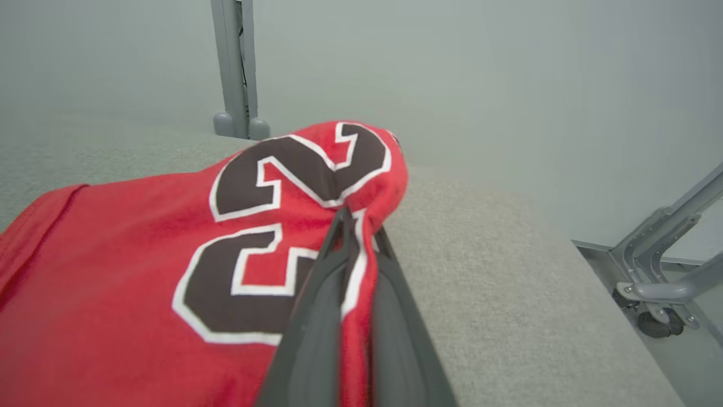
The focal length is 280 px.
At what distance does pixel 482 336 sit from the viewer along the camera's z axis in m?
0.163

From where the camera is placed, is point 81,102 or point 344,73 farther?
point 81,102

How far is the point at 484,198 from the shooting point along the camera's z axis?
281mm

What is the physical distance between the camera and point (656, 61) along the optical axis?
0.438 m

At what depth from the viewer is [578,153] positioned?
0.563 metres

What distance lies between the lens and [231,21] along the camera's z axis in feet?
1.453

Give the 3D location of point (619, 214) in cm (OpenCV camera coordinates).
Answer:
(65.5, 3.6, 66.8)

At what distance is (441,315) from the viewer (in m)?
0.168

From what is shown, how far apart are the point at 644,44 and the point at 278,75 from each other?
2.031 ft

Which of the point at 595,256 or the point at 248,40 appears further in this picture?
the point at 595,256

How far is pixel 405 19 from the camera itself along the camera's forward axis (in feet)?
1.397

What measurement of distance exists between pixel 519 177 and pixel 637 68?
0.269 meters

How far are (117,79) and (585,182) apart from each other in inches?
38.83

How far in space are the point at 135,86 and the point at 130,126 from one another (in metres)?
0.330

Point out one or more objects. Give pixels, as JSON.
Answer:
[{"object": "dark caster", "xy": [656, 324]}, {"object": "smooth floor", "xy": [694, 367]}]

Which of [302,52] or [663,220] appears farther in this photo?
[663,220]

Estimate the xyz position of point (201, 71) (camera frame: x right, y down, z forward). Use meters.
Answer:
(-0.284, -0.231, 0.487)

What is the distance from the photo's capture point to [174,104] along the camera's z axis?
0.527 metres
